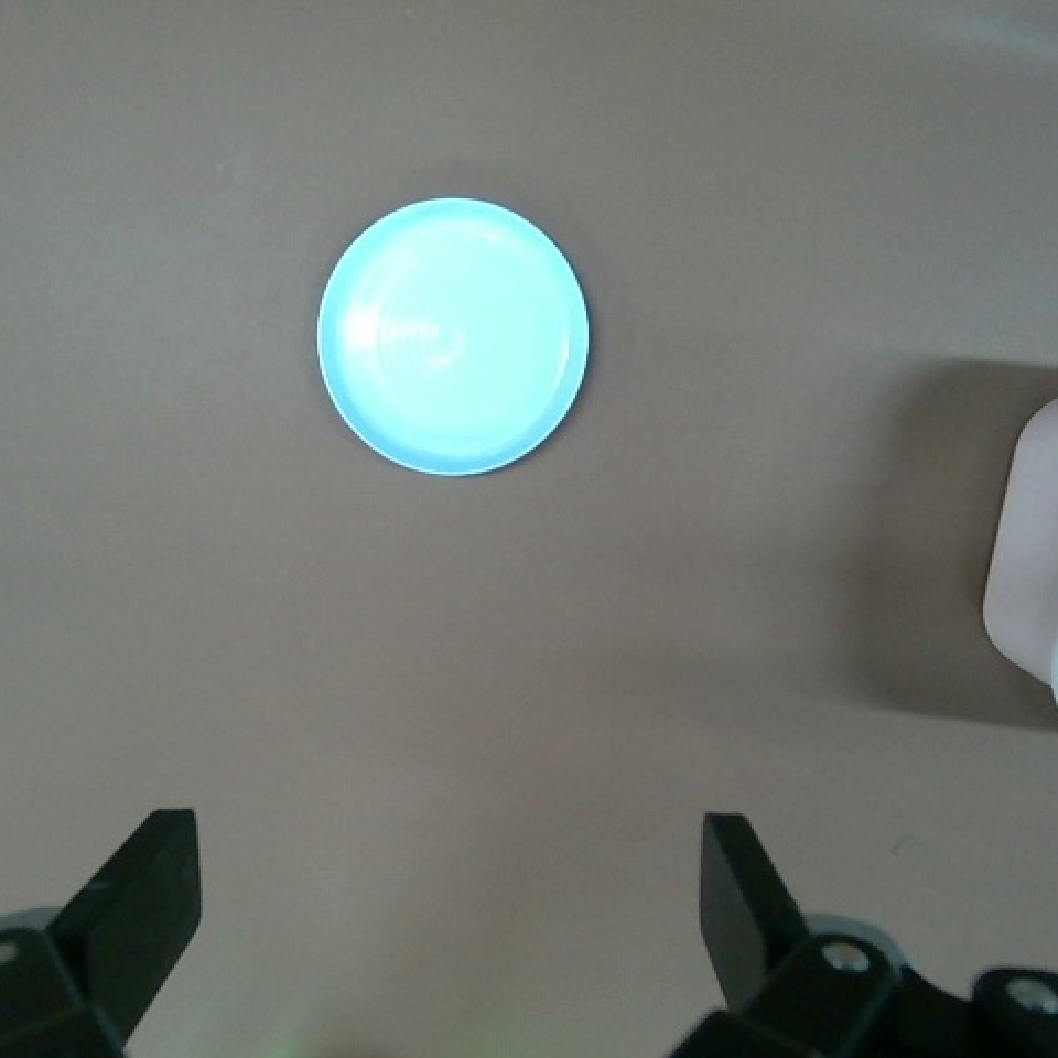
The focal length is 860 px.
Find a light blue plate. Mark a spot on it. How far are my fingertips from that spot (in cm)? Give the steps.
Where the fingertips would meet: pixel (449, 861), depth ≈ 16.4 cm
Light blue plate: pixel (455, 320), depth ≈ 59.0 cm
Ahead = object depth - fingertip depth = 59.0 - 16.4 = 42.6 cm
Right of the fingertips ≈ -2.3 cm
Down from the fingertips ≈ -21.3 cm
Total distance = sqrt(ahead^2 + right^2 + down^2) = sqrt(42.6^2 + (-2.3)^2 + (-21.3)^2) = 47.7 cm
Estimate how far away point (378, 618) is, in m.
0.632
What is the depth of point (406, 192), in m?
0.586
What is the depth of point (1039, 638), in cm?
52.2
